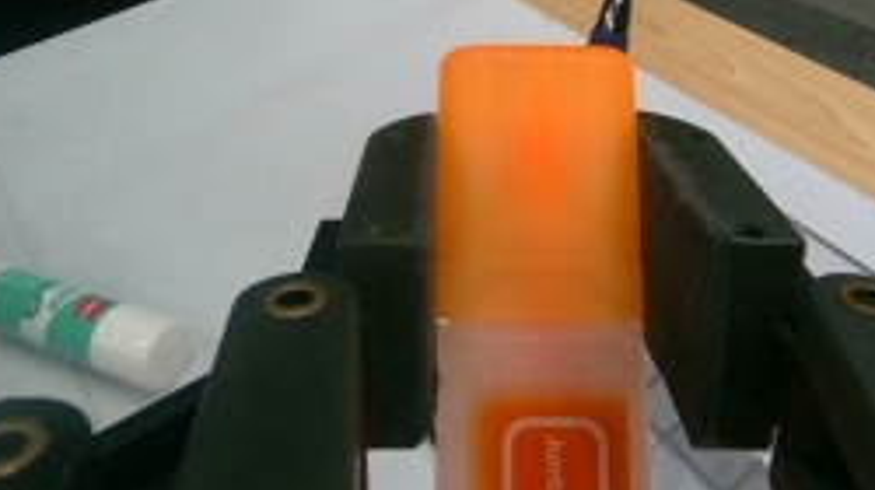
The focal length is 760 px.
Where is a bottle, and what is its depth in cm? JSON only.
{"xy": [120, 337], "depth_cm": 27.0}
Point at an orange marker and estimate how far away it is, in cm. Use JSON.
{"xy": [544, 446], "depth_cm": 7.4}
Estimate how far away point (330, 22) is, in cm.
46.7
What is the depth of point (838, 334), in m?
0.062
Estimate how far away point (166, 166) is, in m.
0.376
